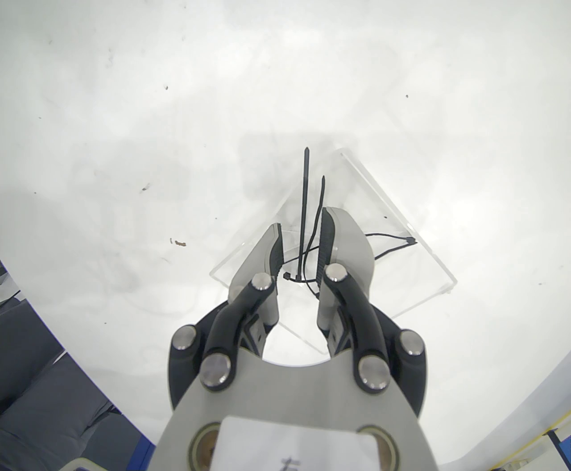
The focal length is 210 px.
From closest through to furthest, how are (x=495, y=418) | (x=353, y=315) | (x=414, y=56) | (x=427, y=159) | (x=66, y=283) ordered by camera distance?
(x=353, y=315) < (x=414, y=56) < (x=427, y=159) < (x=66, y=283) < (x=495, y=418)

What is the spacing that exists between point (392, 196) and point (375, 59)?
0.235 ft

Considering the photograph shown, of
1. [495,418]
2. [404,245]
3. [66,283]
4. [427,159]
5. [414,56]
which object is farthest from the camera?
[495,418]

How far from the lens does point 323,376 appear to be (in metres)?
0.056

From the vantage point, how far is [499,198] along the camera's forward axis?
0.126m

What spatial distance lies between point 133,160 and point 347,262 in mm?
138

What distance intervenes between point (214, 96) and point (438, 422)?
423 millimetres

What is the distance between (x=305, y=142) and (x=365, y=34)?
5.5 cm

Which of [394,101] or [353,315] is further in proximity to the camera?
[394,101]

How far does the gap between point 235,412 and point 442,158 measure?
0.146 meters

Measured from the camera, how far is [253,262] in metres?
0.096

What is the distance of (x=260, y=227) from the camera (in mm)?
143

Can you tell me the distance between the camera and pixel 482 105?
0.105 meters

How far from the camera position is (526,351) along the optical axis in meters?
0.188

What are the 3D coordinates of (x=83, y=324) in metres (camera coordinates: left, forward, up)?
(0.221, 0.206, -0.106)

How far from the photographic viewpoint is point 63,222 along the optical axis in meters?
0.149

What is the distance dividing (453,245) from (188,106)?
184mm

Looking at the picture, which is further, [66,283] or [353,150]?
[66,283]

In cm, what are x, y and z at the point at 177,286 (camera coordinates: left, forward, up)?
(9.4, 17.1, -5.0)

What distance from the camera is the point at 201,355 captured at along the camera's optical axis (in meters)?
0.068

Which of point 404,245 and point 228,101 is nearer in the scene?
point 228,101

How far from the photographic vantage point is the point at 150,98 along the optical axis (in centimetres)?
11.1

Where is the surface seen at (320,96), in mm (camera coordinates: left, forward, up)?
(-15, 108, 66)
